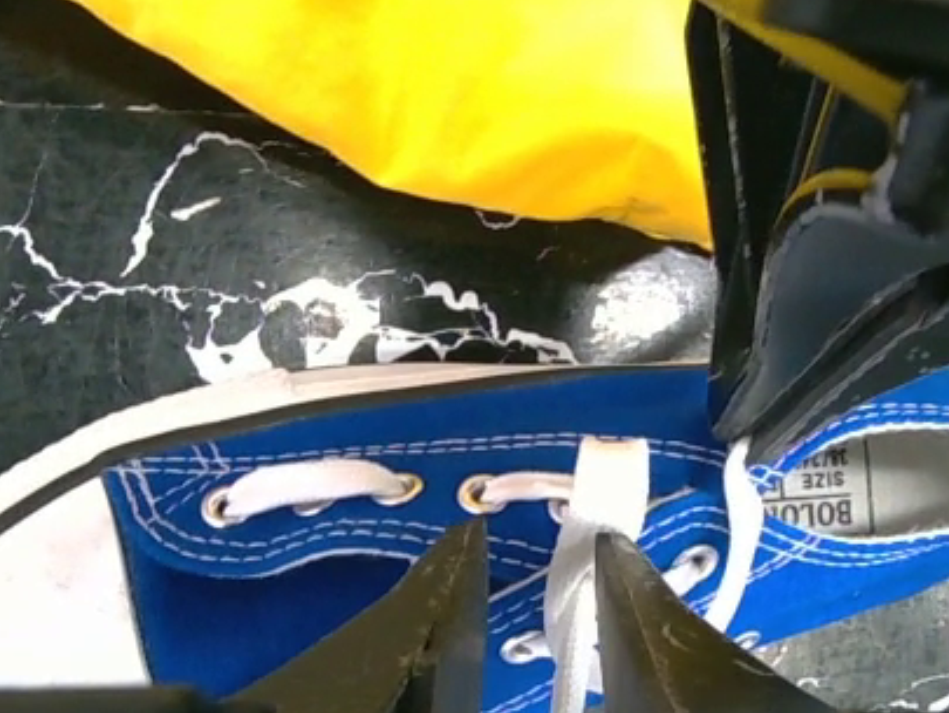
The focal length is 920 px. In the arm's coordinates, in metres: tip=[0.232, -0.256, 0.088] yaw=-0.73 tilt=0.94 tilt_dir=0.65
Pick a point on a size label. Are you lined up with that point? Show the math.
Size label: at (825, 493)
Going straight down, the gripper lands at: (546, 538)
Offset right in the picture ≈ 0.087 m
Offset up in the picture ≈ 0.006 m
Picture right, in the arm's axes = (cos(yaw), sin(yaw)) = (cos(-0.73), sin(-0.73)) = (0.745, -0.667)
Picture up, in the arm's axes = (-sin(yaw), cos(yaw)) = (0.667, 0.745)
Move = offset right × picture right + offset up × picture up = 0.087 × (0.745, -0.667) + 0.006 × (0.667, 0.745) = (0.069, -0.054) m
Goal = tip + move = (0.232, -0.256) + (0.069, -0.054) = (0.301, -0.310) m
Length of the move = √(0.069² + (-0.054)²) = 0.088 m
Lined up (within 0.02 m)? 0.088 ≥ 0.02, so no
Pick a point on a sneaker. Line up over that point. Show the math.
Sneaker: at (190, 540)
Going straight down, the gripper lands at: (546, 538)
Offset right in the picture ≈ -0.059 m
Offset up in the picture ≈ -0.003 m
Picture right, in the arm's axes = (cos(yaw), sin(yaw)) = (cos(-0.73), sin(-0.73)) = (0.745, -0.667)
Picture up, in the arm's axes = (-sin(yaw), cos(yaw)) = (0.667, 0.745)
Move = offset right × picture right + offset up × picture up = -0.059 × (0.745, -0.667) + (-0.003) × (0.667, 0.745) = (-0.046, 0.037) m
Goal = tip + move = (0.232, -0.256) + (-0.046, 0.037) = (0.186, -0.219) m
Length of the move = √((-0.046)² + 0.037²) = 0.059 m
Lined up before moving (within 0.02 m)? 0.059 ≥ 0.02, so no
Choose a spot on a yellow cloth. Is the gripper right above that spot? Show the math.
Yellow cloth: at (455, 19)
Going straight down, the gripper lands at: (546, 538)
Offset right in the picture ≈ -0.010 m
Offset up in the picture ≈ 0.109 m
Picture right, in the arm's axes = (cos(yaw), sin(yaw)) = (cos(-0.73), sin(-0.73)) = (0.745, -0.667)
Picture up, in the arm's axes = (-sin(yaw), cos(yaw)) = (0.667, 0.745)
Move = offset right × picture right + offset up × picture up = -0.010 × (0.745, -0.667) + 0.109 × (0.667, 0.745) = (0.065, 0.088) m
Goal = tip + move = (0.232, -0.256) + (0.065, 0.088) = (0.297, -0.168) m
Length of the move = √(0.065² + 0.088²) = 0.109 m
Lined up (within 0.02 m)? 0.109 ≥ 0.02, so no
